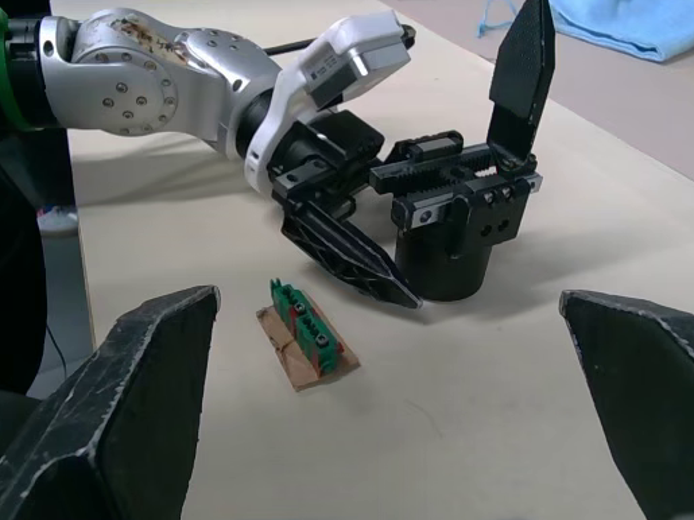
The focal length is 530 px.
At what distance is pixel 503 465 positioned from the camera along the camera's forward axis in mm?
188

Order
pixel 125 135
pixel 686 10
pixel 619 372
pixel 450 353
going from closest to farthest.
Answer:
pixel 619 372 < pixel 450 353 < pixel 125 135 < pixel 686 10

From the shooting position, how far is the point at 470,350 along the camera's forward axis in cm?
23.0

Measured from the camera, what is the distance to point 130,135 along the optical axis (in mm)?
293

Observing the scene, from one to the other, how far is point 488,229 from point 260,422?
4.75 inches

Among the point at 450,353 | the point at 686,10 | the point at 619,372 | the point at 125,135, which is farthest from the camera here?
the point at 686,10

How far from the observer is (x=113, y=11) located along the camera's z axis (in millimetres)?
276

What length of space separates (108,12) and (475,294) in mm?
238

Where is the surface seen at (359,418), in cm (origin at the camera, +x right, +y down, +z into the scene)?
(0.5, 6.0, 20.3)

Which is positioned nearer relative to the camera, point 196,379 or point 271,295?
point 196,379

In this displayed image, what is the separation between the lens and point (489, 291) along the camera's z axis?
25.9 cm

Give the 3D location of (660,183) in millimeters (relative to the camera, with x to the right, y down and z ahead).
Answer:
(209, -50, 343)

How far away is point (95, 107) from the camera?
0.28 metres

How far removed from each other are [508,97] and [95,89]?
0.665 ft

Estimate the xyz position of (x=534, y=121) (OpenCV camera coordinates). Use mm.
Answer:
(78, -58, 217)

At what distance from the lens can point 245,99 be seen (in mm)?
279

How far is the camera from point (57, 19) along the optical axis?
265mm

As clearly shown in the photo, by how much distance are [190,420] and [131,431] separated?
2.1 centimetres

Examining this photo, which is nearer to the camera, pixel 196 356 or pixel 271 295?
pixel 196 356

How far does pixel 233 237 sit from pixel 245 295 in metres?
0.05

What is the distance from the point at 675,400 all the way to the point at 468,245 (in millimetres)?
154

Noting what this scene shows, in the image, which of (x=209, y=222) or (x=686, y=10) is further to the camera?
(x=686, y=10)

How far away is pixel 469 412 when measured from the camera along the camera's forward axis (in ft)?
0.67
